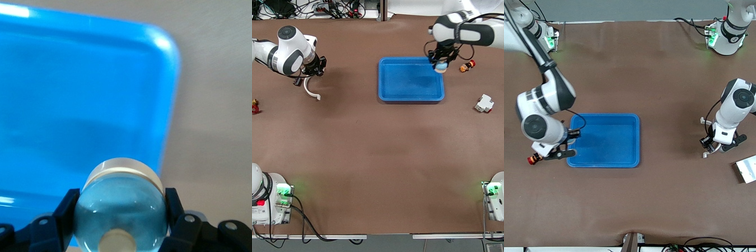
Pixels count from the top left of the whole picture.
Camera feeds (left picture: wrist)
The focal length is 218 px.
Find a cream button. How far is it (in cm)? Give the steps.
Location: (117, 242)
Endpoints: (100, 240), (134, 240)
Size in the image = 134 - 100 = 34 px
True size ~ 1.8 cm
Distance = focal length * true size / size in the image = 218 * 1.8 / 34 = 11.5 cm
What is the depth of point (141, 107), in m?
0.23
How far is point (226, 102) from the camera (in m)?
0.24
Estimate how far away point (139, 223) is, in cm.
11.8
